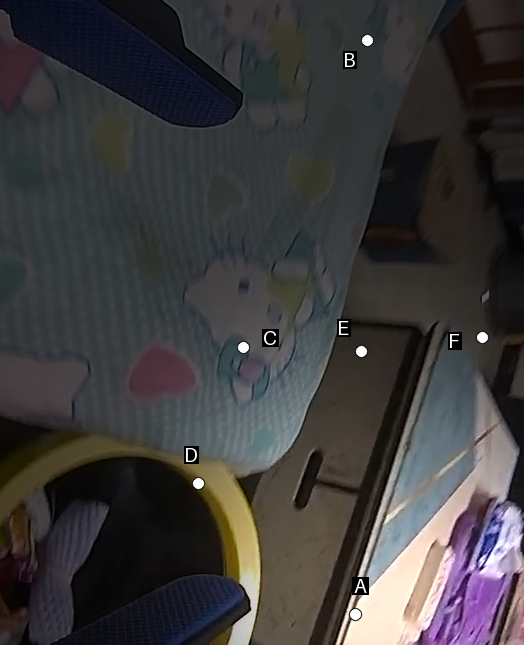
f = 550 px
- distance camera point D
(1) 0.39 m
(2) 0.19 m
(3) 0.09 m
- 1
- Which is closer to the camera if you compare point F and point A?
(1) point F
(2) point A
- 2
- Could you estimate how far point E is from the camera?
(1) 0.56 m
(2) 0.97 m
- 2
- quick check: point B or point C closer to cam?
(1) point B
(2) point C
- 2
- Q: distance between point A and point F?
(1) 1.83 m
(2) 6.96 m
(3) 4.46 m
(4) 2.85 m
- 1
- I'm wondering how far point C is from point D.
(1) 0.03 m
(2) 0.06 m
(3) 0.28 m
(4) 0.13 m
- 4
